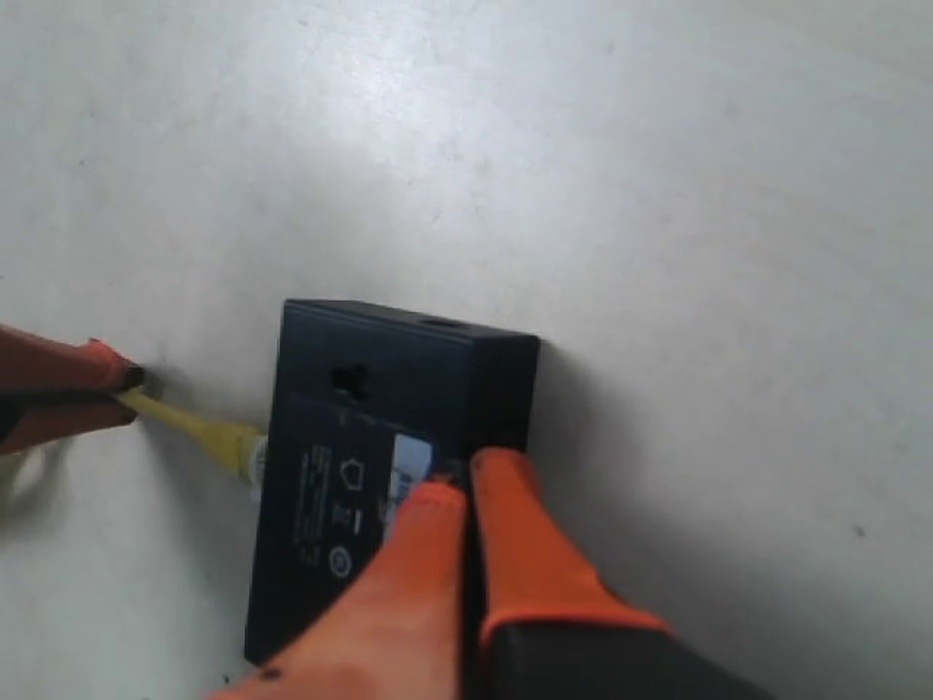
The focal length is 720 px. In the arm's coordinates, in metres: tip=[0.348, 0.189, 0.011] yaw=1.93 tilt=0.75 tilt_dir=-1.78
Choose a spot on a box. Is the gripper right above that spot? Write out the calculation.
Box: at (314, 511)
Going straight down, the gripper lands at: (566, 490)
Error right in the picture ≈ -0.037 m
Error up in the picture ≈ -0.003 m
Picture right, in the arm's axes = (cos(yaw), sin(yaw)) = (cos(1.93), sin(1.93)) = (-0.352, 0.936)
Picture up, in the arm's axes = (-sin(yaw), cos(yaw)) = (-0.936, -0.352)
Move = error right * picture right + error up * picture up = -0.037 * (-0.352, 0.936) + (-0.003) * (-0.936, -0.352) = (0.016, -0.034) m
New position = tip + move = (0.348, 0.189) + (0.016, -0.034) = (0.364, 0.155) m
Length of the move = sqrt(0.016^2 + (-0.034)^2) = 0.038 m
Lined up (within 0.02 m)? 0.038 >= 0.02, so no
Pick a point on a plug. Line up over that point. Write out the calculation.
Plug: at (251, 460)
Going straight down, the gripper lands at: (566, 490)
Error right in the picture ≈ -0.077 m
Error up in the picture ≈ -0.001 m
Picture right, in the arm's axes = (cos(yaw), sin(yaw)) = (cos(1.93), sin(1.93)) = (-0.352, 0.936)
Picture up, in the arm's axes = (-sin(yaw), cos(yaw)) = (-0.936, -0.352)
Move = error right * picture right + error up * picture up = -0.077 * (-0.352, 0.936) + (-0.001) * (-0.936, -0.352) = (0.028, -0.072) m
New position = tip + move = (0.348, 0.189) + (0.028, -0.072) = (0.376, 0.117) m
Length of the move = sqrt(0.028^2 + (-0.072)^2) = 0.077 m
Lined up already (within 0.02 m)? 0.077 >= 0.02, so no
